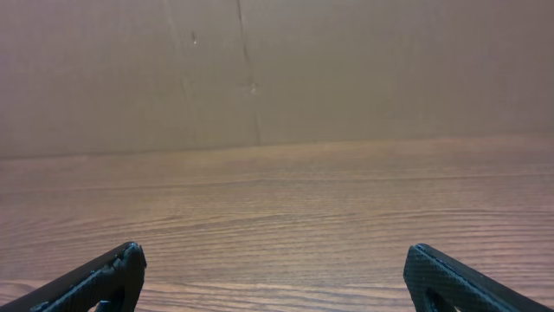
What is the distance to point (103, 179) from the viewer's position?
0.577 meters

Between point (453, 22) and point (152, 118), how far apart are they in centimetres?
63.4

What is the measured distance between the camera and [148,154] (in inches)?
26.48

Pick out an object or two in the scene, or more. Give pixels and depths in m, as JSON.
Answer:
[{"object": "brown cardboard wall", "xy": [259, 70], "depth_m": 0.569}]

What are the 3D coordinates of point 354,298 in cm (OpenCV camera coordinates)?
(8.0, 14.3, 27.8)

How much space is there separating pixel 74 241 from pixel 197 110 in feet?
1.099

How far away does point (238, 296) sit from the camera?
11.58 inches

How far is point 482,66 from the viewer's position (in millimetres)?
521

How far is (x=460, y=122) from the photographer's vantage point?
57.2 centimetres

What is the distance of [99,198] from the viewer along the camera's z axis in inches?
20.02

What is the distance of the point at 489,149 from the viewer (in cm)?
51.7

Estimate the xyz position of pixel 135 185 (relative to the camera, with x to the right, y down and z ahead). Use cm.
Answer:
(-26.8, 6.0, 53.8)

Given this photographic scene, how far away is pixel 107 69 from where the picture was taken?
1.974ft

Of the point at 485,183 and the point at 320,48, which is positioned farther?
the point at 320,48

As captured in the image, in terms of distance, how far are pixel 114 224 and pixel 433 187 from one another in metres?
0.495

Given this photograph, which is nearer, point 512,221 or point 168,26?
point 512,221

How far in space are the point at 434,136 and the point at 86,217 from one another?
67.7 centimetres

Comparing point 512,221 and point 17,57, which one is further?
point 17,57
